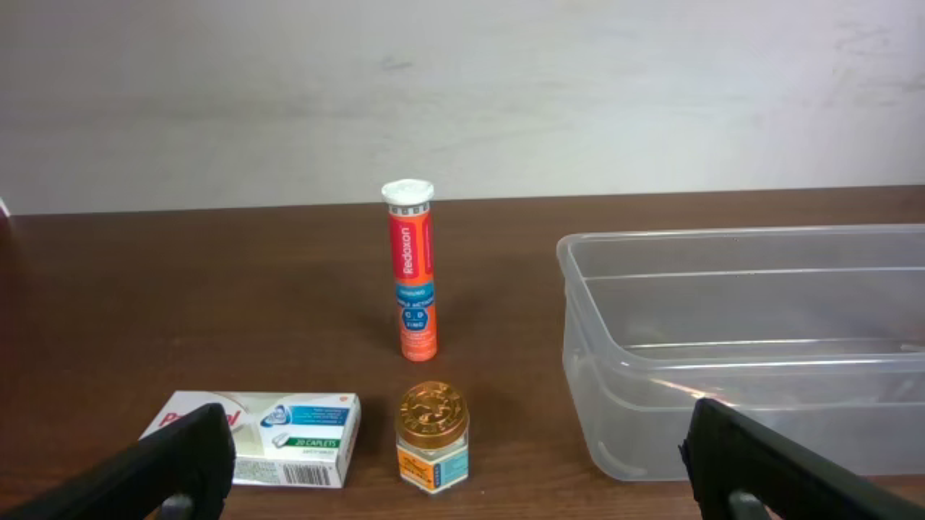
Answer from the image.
Suppose a camera move to centre the container seen at (x=756, y=318) is too small. Which side of centre will the container seen at (x=756, y=318) still be on, left or right? Format: JSON Answer: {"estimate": "right"}
If I pad the canvas so the container seen at (x=756, y=318) ends up centred, which side needs the extra padding, right or left? Format: JSON Answer: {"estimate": "right"}
